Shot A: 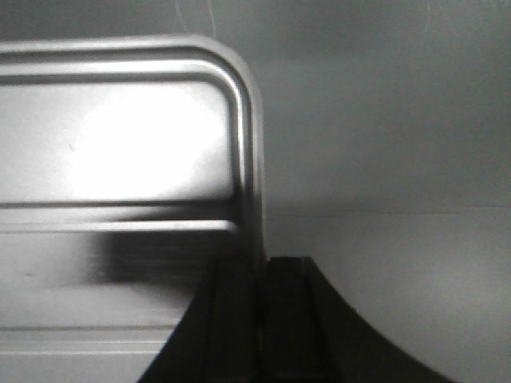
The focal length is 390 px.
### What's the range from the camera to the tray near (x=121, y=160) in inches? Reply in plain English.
The tray near (x=121, y=160) is at a depth of 4.8 inches.

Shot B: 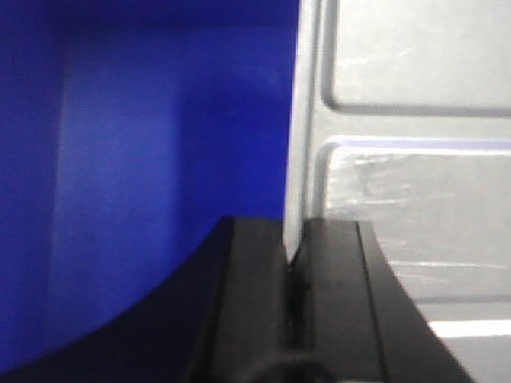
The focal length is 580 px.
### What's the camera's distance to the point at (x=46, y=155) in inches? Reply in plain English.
Seen from the camera, the point at (x=46, y=155) lies at a depth of 12.5 inches.

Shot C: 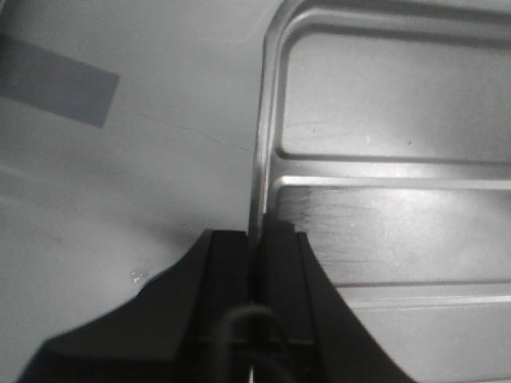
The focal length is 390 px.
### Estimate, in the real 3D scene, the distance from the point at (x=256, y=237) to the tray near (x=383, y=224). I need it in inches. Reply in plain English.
A straight line from the point at (x=256, y=237) to the tray near (x=383, y=224) would be 2.7 inches long.

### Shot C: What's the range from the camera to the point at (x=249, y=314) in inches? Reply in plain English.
From where the picture was taken, the point at (x=249, y=314) is about 3.2 inches away.

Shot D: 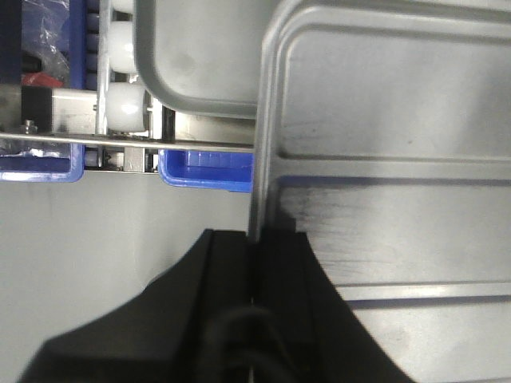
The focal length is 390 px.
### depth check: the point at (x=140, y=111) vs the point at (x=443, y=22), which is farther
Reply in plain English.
Of the pair the point at (x=140, y=111) and the point at (x=443, y=22), the one farther out is the point at (x=140, y=111).

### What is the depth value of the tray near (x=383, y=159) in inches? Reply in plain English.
The z-distance from the camera to the tray near (x=383, y=159) is 5.4 inches.

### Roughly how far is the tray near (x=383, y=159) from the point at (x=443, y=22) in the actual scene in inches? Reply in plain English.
Going straight from the tray near (x=383, y=159) to the point at (x=443, y=22) covers 1.9 inches.

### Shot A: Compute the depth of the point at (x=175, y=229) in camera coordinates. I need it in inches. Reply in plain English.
Along the camera's viewing axis, the point at (x=175, y=229) is 5.0 inches out.

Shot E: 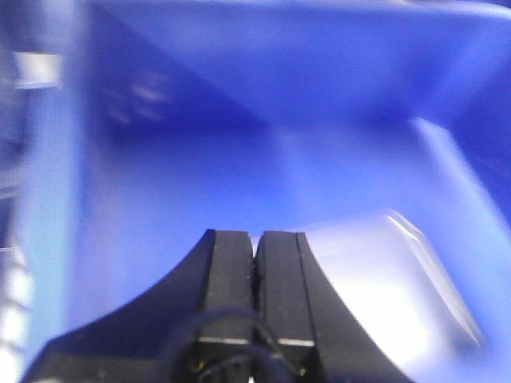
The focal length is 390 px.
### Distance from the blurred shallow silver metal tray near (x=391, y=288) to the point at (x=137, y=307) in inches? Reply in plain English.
The distance separating the point at (x=137, y=307) and the blurred shallow silver metal tray near (x=391, y=288) is roughly 14.6 inches.

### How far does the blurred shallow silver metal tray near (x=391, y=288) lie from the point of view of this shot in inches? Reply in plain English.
The camera is separated from the blurred shallow silver metal tray near (x=391, y=288) by 15.4 inches.

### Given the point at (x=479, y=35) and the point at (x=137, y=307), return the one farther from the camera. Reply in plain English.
In this photo, of the point at (x=479, y=35) and the point at (x=137, y=307), the more distant one is the point at (x=479, y=35).

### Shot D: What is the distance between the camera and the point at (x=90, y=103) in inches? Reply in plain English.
The camera is separated from the point at (x=90, y=103) by 11.0 inches.

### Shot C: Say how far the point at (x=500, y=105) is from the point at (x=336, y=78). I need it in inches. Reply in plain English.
The estimated distance from the point at (x=336, y=78) to the point at (x=500, y=105) is 2.7 inches.

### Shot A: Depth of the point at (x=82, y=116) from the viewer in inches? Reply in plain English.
The z-distance from the camera to the point at (x=82, y=116) is 4.9 inches.

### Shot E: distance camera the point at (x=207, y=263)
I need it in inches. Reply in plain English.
The distance from the camera to the point at (x=207, y=263) comes out to 3.7 inches.

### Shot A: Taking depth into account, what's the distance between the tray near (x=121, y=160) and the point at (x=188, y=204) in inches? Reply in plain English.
The Euclidean distance from the tray near (x=121, y=160) to the point at (x=188, y=204) measures 1.0 inches.

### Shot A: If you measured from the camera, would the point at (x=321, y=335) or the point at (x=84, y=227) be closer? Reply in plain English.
For the point at (x=321, y=335) versus the point at (x=84, y=227), closer to the camera is the point at (x=321, y=335).

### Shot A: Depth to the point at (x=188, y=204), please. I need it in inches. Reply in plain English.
The distance between the lens and the point at (x=188, y=204) is 5.0 inches.

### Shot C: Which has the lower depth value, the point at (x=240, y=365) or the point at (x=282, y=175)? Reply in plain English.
Of the point at (x=240, y=365) and the point at (x=282, y=175), the lower depth value goes to the point at (x=240, y=365).

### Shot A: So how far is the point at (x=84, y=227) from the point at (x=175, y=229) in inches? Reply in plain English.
The real-world distance between the point at (x=84, y=227) and the point at (x=175, y=229) is approximately 1.2 inches.

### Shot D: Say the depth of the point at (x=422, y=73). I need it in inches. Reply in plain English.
From the lens, the point at (x=422, y=73) is about 5.2 inches away.

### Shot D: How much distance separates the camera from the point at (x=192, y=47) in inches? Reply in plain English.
From where the picture was taken, the point at (x=192, y=47) is about 9.9 inches away.

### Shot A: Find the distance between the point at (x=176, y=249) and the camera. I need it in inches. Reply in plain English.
The point at (x=176, y=249) has a depth from the camera of 5.1 inches.

